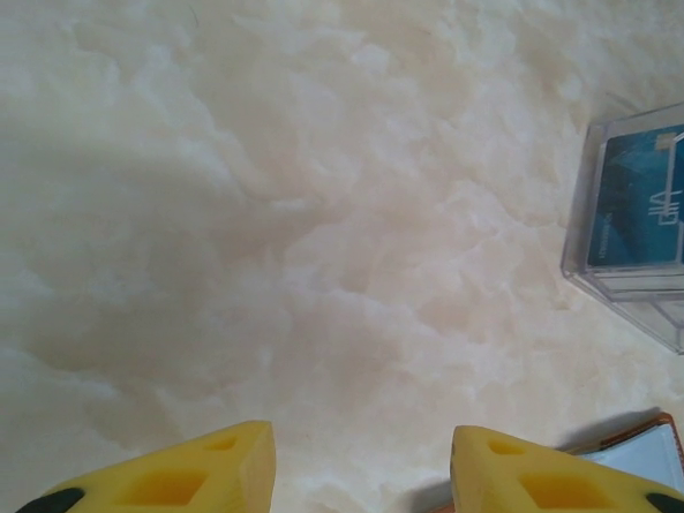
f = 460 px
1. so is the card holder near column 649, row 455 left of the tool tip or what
no
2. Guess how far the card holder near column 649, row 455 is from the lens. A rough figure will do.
207 mm
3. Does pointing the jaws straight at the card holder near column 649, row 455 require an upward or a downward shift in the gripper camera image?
down
